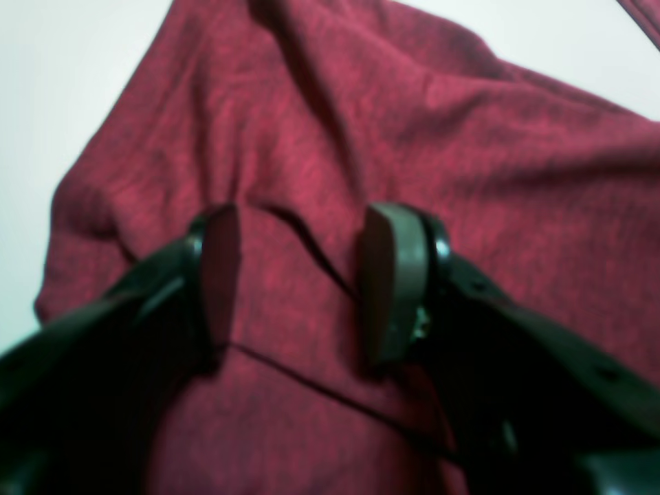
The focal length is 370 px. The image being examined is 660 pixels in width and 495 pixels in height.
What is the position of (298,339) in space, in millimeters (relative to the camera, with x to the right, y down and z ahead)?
(-10, 29, 118)

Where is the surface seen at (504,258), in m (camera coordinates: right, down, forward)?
(0.060, 0.004, 0.134)

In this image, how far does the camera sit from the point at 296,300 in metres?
0.119

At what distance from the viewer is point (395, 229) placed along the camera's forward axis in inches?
3.55

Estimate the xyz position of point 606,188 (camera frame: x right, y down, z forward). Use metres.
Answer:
(0.099, -0.021, 0.141)

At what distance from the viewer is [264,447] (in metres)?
0.110

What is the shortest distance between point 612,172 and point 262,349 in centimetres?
13.9

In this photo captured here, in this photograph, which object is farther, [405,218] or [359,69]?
[359,69]

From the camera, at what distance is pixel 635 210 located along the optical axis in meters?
0.139

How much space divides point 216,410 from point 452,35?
0.166 metres

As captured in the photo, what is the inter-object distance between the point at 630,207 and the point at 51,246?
203 mm

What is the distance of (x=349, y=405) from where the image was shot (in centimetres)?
11.6

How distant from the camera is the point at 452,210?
13.8cm

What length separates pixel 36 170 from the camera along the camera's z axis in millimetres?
128

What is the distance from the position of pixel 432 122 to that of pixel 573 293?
0.078 metres

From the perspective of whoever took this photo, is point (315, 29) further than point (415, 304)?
Yes

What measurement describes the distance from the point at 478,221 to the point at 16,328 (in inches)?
6.30

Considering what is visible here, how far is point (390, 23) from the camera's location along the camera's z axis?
6.24 inches

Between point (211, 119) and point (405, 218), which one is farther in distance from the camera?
point (211, 119)

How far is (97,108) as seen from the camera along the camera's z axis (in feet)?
0.448
